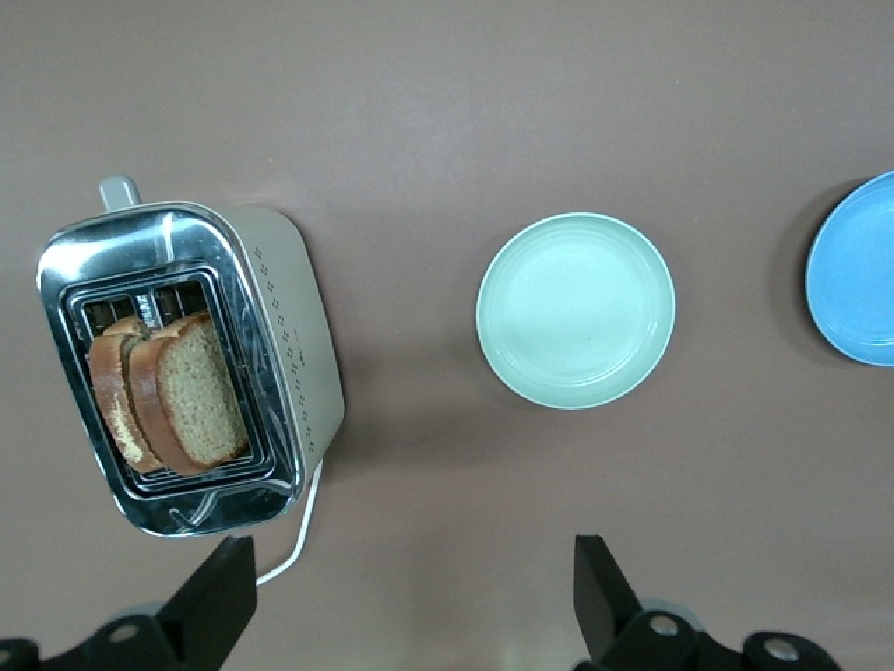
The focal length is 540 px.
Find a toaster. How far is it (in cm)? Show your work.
Position in the image: (159, 262)
Edge pixels: (152, 204), (250, 523)
Size in the image = √((250 − 152)² + (523 − 204)²) = 334 px
True size ≈ 24.4 cm
Distance from the camera = focal length × true size ÷ size in the image = 540 × 24.4 ÷ 334 = 39.4 cm
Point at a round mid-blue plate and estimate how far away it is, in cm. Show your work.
Position in the image: (852, 252)
Edge pixels: (849, 195), (849, 357)
Size in the image = 357 − 195 = 162 px
True size ≈ 16.2 cm
Distance from the camera = focal length × true size ÷ size in the image = 540 × 16.2 ÷ 162 = 54.0 cm
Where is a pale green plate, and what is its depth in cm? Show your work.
Position in the image: (576, 297)
Edge pixels: (477, 311), (673, 311)
Size in the image = 673 − 477 = 196 px
True size ≈ 19.9 cm
Distance from the camera = focal length × true size ÷ size in the image = 540 × 19.9 ÷ 196 = 54.8 cm
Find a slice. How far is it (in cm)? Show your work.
Position in the image: (182, 387)
Edge pixels: (163, 330), (206, 471)
Size in the image = √((206 − 163)² + (471 − 330)²) = 147 px
True size ≈ 10.2 cm
Distance from the camera = focal length × true size ÷ size in the image = 540 × 10.2 ÷ 147 = 37.5 cm
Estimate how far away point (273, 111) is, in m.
0.52
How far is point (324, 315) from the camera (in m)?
0.54
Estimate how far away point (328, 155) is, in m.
0.53
